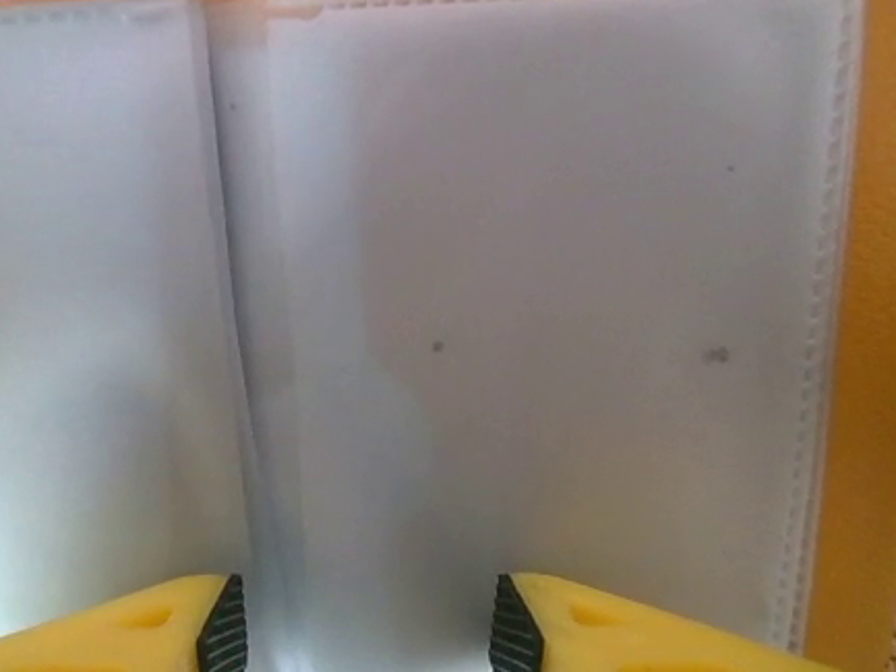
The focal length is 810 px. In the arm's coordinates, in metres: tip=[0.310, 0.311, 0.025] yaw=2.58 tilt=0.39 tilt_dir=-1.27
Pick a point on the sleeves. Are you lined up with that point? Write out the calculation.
Sleeves: pixel (565, 292)
Going straight down, the gripper lands at: (369, 609)
Offset right in the image ≈ 0.020 m
Offset up in the image ≈ 0.039 m
Image right, in the arm's axes = (cos(yaw), sin(yaw)) = (cos(2.58), sin(2.58)) = (-0.846, 0.533)
Image up, in the arm's axes = (-sin(yaw), cos(yaw)) = (-0.533, -0.846)
Move = offset right * image right + offset up * image up = 0.020 * (-0.846, 0.533) + 0.039 * (-0.533, -0.846) = (-0.038, -0.022) m
Goal = tip + move = (0.310, 0.311) + (-0.038, -0.022) = (0.272, 0.289) m
Length of the move = sqrt((-0.038)^2 + (-0.022)^2) = 0.044 m
Lined up (within 0.02 m)? 0.044 >= 0.02, so no
